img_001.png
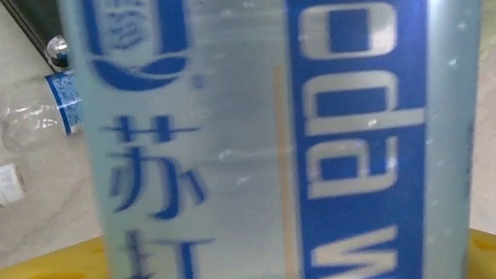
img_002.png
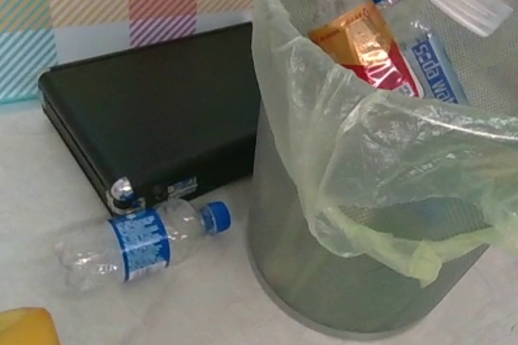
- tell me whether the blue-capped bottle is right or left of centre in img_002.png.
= left
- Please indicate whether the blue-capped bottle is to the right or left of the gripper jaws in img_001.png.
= left
